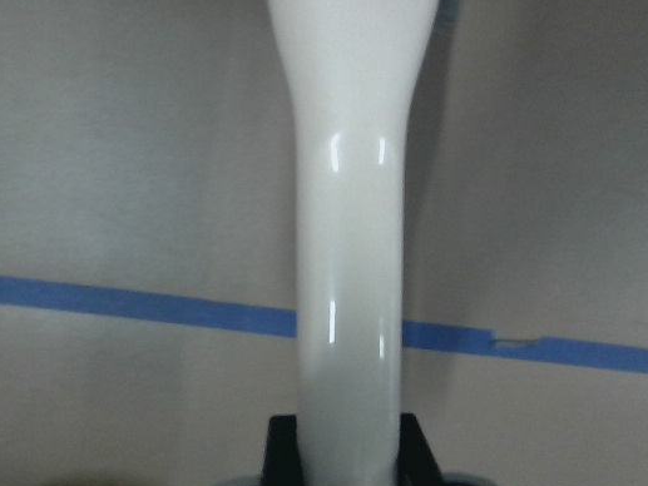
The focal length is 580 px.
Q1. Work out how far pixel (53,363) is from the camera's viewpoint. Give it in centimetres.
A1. 18.6 cm

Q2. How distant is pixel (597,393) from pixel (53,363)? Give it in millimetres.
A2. 186 mm

